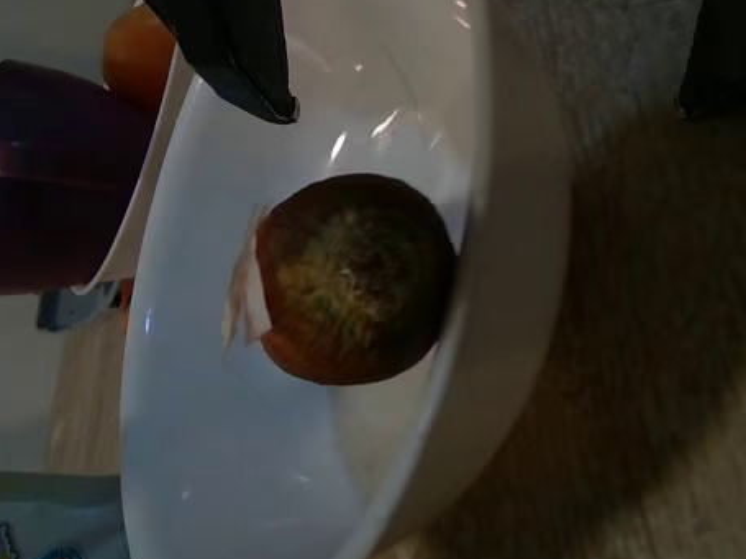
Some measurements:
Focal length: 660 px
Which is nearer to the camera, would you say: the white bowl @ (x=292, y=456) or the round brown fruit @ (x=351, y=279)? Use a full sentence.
Between the white bowl @ (x=292, y=456) and the round brown fruit @ (x=351, y=279), the lens is nearest to the round brown fruit.
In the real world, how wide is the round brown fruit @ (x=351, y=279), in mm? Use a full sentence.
The round brown fruit @ (x=351, y=279) has a width of 24 millimeters.
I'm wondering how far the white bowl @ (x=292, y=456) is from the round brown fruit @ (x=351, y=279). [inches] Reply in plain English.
Straight-line distance, the round brown fruit @ (x=351, y=279) to the white bowl @ (x=292, y=456): 4.0 inches.
